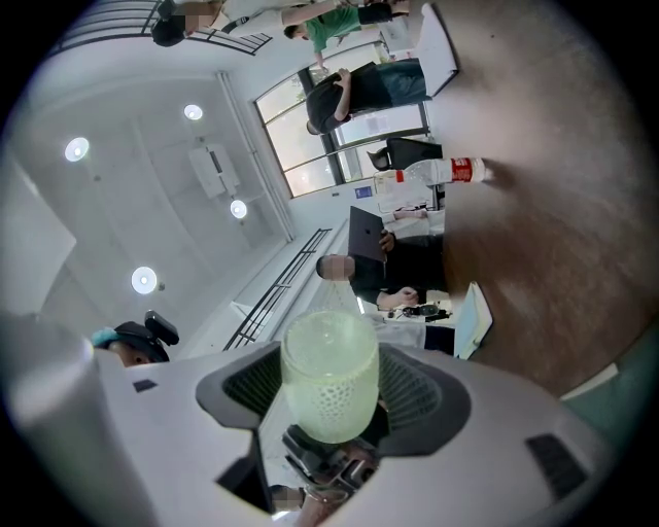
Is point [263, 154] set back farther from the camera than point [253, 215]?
No
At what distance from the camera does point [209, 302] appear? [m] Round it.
It's about 3.7 m away.
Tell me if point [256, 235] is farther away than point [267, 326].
Yes
